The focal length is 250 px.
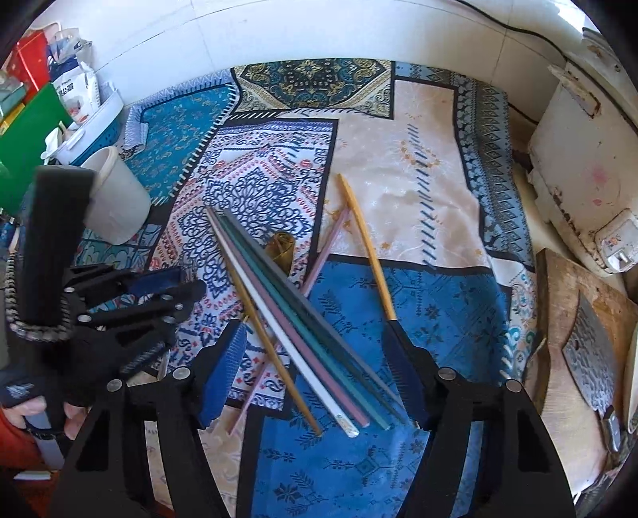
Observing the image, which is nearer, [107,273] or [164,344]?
[164,344]

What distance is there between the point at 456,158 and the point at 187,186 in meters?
0.331

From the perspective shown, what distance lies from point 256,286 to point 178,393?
0.136 meters

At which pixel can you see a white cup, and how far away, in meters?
(116,199), 0.193 meters

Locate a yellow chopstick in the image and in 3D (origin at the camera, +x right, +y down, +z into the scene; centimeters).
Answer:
[372, 256], at (5.0, -0.6, 19.7)

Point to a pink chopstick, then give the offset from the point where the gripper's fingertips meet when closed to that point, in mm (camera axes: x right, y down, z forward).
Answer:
[327, 247], offset (12, -50, 81)

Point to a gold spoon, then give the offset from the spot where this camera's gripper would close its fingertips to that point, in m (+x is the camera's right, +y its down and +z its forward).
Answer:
(281, 245), offset (-0.026, -0.051, 0.071)

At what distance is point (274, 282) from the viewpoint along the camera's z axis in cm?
19.6

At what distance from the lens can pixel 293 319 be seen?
182mm

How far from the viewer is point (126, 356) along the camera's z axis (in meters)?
0.084

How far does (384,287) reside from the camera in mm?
186

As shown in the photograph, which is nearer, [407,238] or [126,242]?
[407,238]

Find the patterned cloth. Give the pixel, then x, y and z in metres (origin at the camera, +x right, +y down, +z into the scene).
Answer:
(398, 159), at (0.097, -0.116, 0.246)

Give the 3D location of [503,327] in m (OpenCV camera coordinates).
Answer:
(0.155, 0.052, 0.150)

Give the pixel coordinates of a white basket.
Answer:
(99,116)

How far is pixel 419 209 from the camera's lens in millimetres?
219

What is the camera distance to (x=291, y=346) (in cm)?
17.9

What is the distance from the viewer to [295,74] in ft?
0.935

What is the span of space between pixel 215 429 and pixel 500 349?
0.240 m

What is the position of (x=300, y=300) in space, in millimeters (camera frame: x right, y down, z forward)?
(-8, 28, 184)

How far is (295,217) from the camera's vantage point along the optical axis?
0.734 feet

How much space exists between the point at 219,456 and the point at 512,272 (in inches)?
12.36

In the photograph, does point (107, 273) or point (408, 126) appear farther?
point (408, 126)
